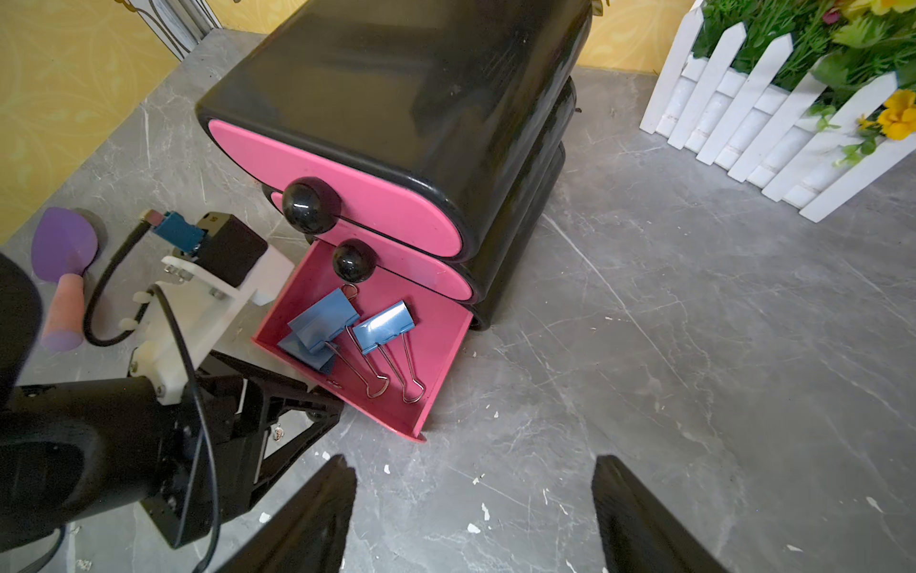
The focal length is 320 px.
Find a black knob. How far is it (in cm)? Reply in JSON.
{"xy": [310, 197], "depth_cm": 17.8}
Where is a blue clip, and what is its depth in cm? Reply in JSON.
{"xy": [392, 321], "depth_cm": 29.5}
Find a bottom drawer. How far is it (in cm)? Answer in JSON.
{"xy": [440, 317], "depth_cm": 30.3}
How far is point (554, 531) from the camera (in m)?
0.239
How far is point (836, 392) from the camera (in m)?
0.260
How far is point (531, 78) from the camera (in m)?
0.195
